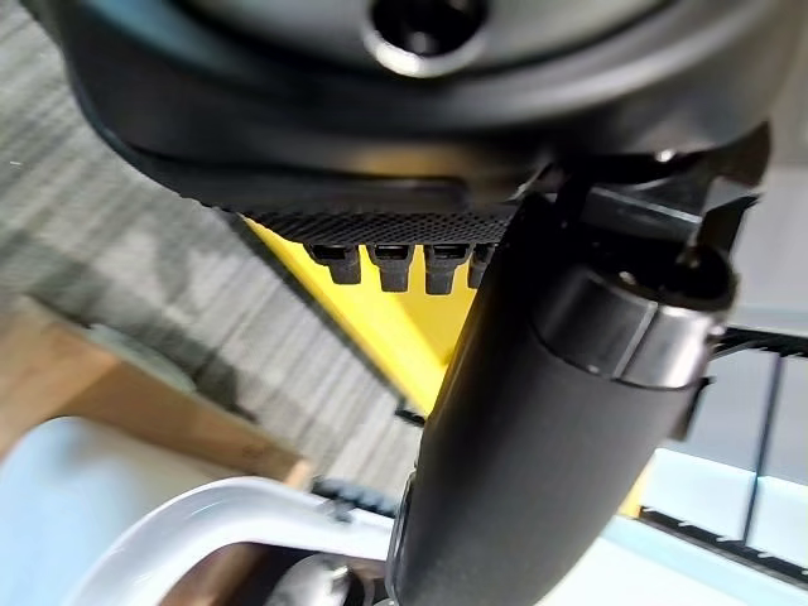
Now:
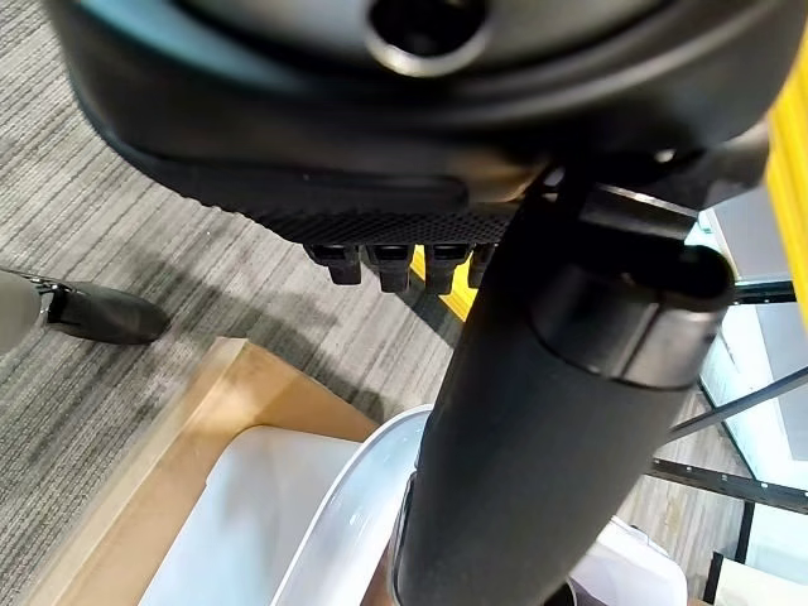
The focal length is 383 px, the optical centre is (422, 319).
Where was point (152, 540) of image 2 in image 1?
out of view
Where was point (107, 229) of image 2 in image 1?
out of view
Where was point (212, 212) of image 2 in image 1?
[20, 146]
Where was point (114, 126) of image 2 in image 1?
on the gripper
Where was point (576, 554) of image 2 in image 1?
on the gripper
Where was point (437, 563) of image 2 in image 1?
on the gripper
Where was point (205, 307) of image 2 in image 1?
[2, 263]
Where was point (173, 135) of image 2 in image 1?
on the gripper
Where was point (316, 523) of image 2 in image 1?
[84, 587]
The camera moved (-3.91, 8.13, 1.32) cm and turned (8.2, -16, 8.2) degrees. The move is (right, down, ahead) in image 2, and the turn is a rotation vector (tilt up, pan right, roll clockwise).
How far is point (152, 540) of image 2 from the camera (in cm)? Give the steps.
Same point in image 1: out of view, so can't triangulate
Depth by eye ≈ 38.0 cm
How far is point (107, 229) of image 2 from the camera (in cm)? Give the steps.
Same point in image 1: out of view, so can't triangulate
Depth by eye ≈ 47.2 cm
